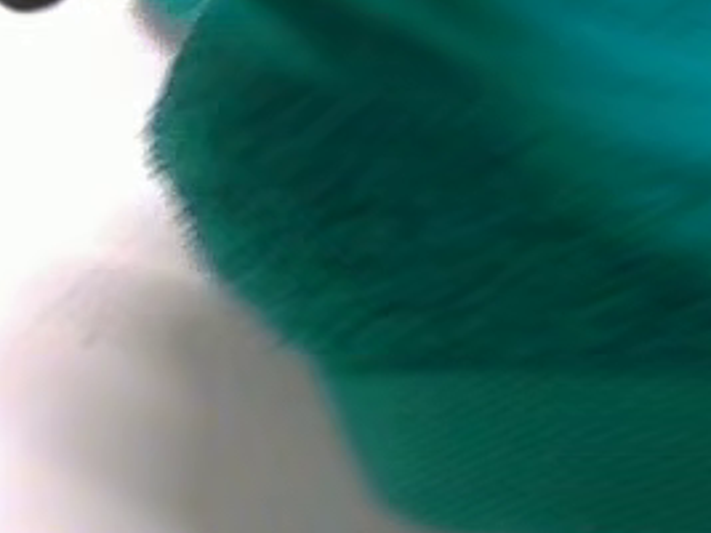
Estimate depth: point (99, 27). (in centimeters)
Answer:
35.3cm
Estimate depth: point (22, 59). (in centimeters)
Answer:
35.9cm
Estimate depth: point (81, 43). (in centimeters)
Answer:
34.8cm
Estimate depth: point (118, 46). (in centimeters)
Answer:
33.5cm
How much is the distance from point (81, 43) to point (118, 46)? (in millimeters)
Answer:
21mm
